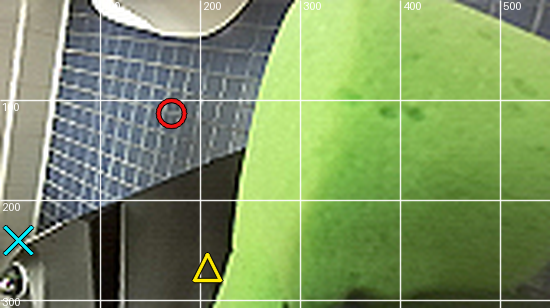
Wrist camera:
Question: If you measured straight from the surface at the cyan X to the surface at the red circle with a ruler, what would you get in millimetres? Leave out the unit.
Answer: 728

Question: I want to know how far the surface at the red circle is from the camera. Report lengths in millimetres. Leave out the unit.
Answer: 668

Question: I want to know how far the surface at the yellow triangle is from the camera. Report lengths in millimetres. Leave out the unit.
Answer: 316

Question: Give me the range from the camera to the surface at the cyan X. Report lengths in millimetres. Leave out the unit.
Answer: 910

